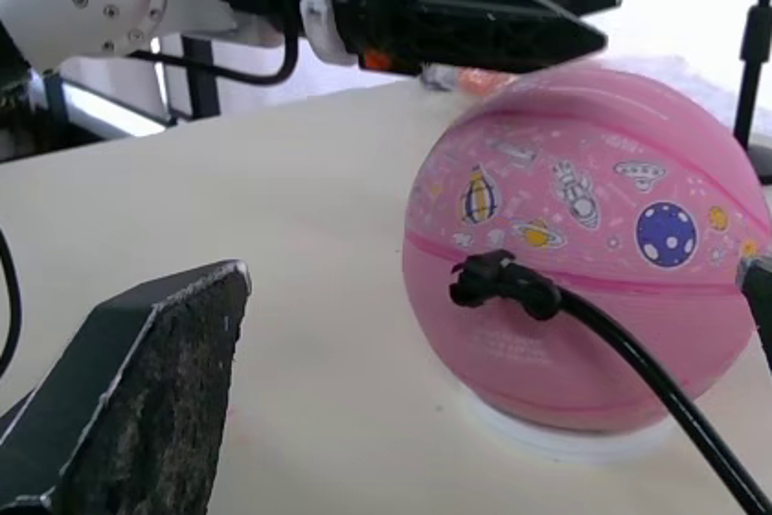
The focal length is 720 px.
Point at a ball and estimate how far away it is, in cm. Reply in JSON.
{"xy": [590, 170], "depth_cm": 28.6}
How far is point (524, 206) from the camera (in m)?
0.29
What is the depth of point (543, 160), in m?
0.29
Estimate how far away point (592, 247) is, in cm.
28.0
